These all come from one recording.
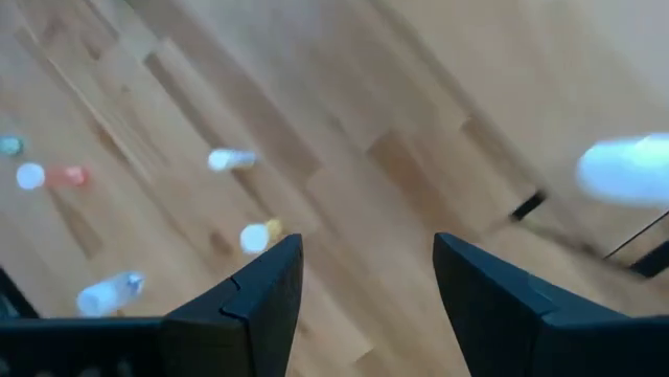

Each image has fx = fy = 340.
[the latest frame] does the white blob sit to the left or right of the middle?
right
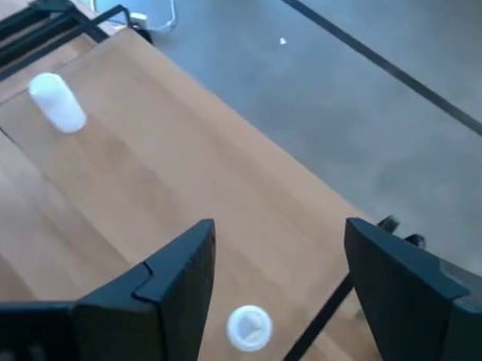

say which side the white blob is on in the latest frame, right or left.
left
